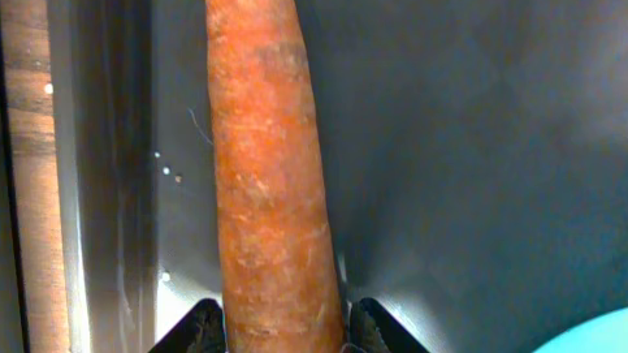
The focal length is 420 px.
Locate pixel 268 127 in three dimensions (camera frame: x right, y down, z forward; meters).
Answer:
(-0.009, -0.009, 0.080)

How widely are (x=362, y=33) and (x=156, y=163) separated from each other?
0.053 m

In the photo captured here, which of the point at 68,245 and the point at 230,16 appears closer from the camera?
the point at 230,16

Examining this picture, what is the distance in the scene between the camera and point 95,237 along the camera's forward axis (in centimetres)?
9.0

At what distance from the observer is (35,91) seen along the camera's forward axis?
0.091 meters

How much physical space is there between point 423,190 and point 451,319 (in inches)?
1.34

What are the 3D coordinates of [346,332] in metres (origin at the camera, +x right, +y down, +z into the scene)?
(0.007, 0.034, 0.094)

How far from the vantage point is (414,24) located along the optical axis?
0.286ft

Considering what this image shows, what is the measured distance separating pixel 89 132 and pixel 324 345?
67 millimetres

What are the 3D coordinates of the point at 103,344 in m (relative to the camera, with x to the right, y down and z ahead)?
(-0.050, 0.040, 0.097)

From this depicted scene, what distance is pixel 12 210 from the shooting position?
9.9 centimetres

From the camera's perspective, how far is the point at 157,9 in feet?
0.280

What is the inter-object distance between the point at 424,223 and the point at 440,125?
23mm

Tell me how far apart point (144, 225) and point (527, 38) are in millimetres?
92

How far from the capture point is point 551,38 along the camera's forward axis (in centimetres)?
8.8

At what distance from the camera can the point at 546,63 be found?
0.294 feet

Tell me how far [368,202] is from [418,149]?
0.016m

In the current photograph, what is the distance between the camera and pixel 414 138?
9.4 cm

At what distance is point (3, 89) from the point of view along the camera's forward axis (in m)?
0.091
